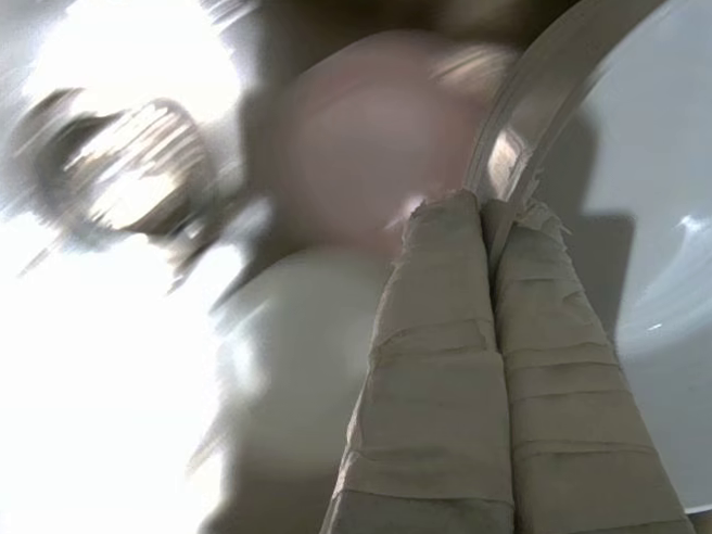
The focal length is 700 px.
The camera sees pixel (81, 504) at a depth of 42 centimeters.
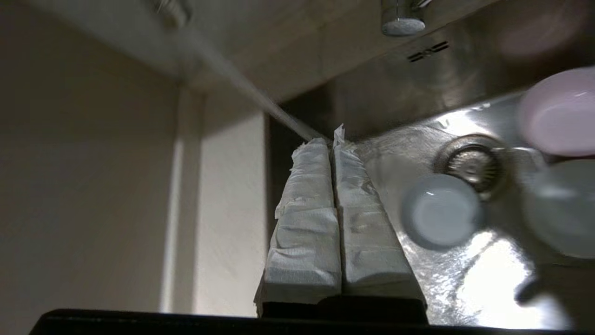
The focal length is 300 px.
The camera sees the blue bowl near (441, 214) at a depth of 49 centimeters.
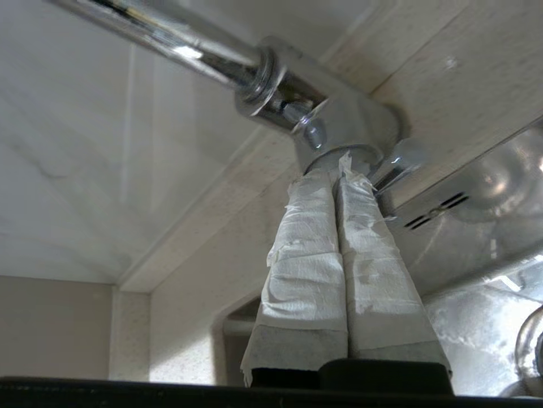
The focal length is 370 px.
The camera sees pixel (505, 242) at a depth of 32 centimeters.
